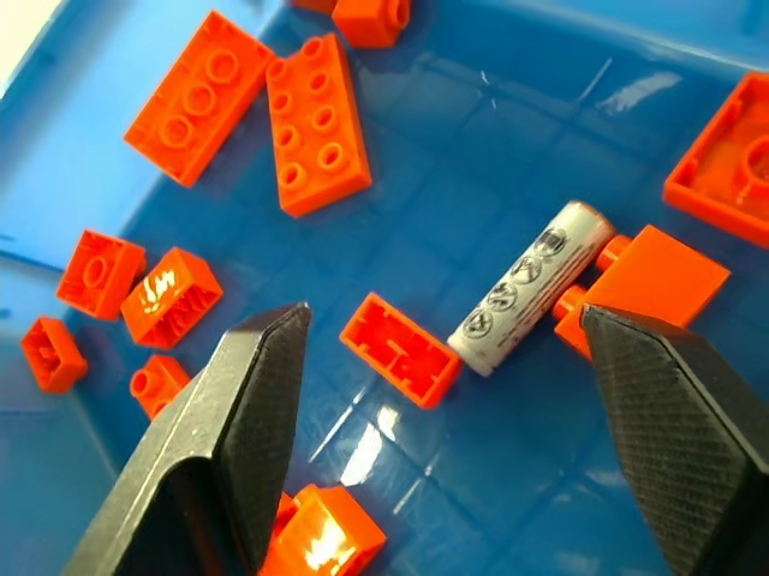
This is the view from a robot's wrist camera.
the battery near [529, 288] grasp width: 1.4 cm.
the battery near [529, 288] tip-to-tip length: 5.0 cm.
